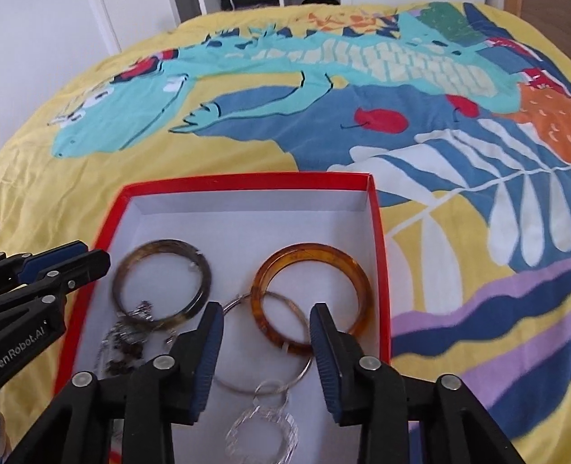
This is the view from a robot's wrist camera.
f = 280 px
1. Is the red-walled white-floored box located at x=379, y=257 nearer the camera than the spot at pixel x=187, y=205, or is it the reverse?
Looks like the red-walled white-floored box located at x=379, y=257.
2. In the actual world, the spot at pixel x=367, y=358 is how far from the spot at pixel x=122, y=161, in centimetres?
Roughly 34 centimetres.
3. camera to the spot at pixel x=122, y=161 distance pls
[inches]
The spot at pixel x=122, y=161 sits about 12 inches away.
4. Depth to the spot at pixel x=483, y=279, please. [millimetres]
164 millimetres.
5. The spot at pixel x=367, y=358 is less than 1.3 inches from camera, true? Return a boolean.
false
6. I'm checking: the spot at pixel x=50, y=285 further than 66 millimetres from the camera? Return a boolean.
true
